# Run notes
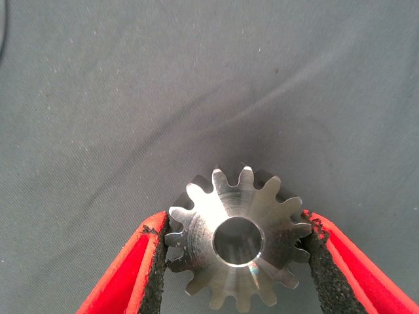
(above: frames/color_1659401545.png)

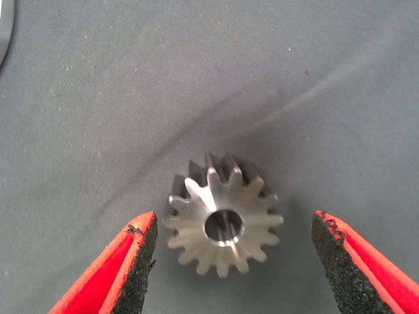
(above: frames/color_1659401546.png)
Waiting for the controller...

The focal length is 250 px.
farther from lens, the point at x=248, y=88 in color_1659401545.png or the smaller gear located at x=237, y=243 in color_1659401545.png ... point at x=248, y=88 in color_1659401545.png
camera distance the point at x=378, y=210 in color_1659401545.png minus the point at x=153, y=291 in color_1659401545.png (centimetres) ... 7.9
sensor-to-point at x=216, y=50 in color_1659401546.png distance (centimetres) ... 11.2
